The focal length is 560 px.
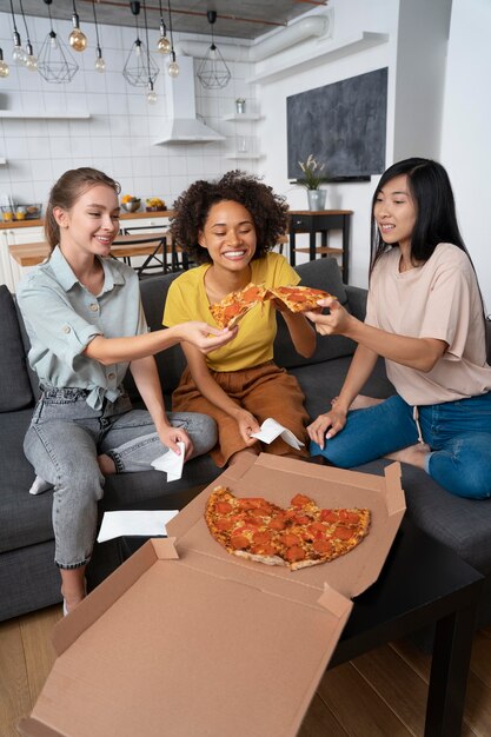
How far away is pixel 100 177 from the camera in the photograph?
1614mm

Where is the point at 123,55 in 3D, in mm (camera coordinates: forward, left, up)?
(5910, 1294, 3302)

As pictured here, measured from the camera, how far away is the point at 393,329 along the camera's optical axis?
70.1 inches

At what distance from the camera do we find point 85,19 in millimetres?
5609

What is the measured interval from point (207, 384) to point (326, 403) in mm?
517

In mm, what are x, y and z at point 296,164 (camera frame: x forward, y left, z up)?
(6215, -562, 2269)

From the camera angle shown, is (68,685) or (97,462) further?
(97,462)

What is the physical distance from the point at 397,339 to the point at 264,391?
0.62 m

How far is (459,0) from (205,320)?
3.59 m

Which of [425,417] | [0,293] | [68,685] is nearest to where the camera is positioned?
[68,685]

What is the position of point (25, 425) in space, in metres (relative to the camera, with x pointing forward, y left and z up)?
(1.97, 0.77, -0.20)

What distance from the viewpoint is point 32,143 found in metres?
5.73

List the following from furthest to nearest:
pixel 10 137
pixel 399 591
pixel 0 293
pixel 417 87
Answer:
pixel 10 137, pixel 417 87, pixel 0 293, pixel 399 591

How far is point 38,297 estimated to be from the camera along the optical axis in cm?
154

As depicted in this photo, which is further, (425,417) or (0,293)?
(0,293)

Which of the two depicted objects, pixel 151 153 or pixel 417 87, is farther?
pixel 151 153

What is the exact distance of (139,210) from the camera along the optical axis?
20.8 ft

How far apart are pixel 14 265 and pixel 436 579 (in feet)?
16.7

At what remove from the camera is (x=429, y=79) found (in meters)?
4.75

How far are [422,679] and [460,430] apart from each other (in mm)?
684

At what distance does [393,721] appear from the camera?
1.31 metres

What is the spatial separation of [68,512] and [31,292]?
2.00ft

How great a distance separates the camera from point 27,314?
1.58 metres
